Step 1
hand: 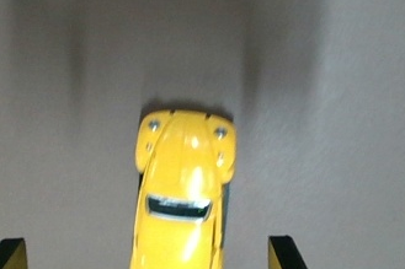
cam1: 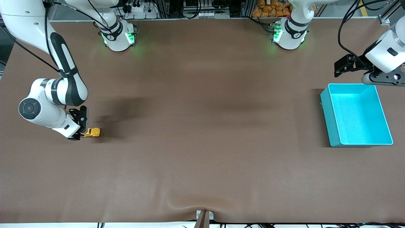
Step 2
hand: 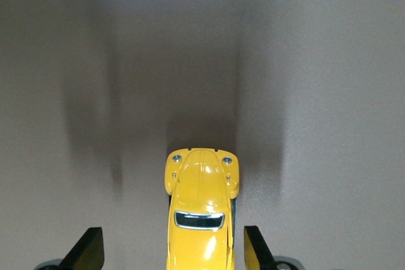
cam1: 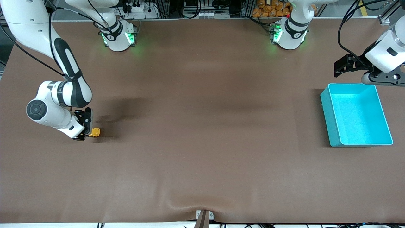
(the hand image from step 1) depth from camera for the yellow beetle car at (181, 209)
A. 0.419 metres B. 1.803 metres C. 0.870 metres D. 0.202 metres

D

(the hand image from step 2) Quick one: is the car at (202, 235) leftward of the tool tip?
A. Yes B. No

B

